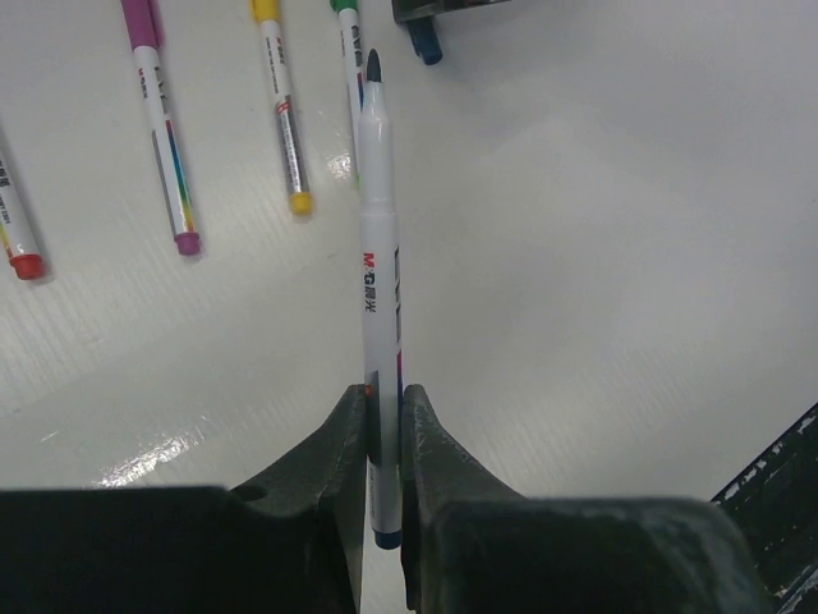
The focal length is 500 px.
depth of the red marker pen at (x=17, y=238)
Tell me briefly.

19.9 cm from the camera.

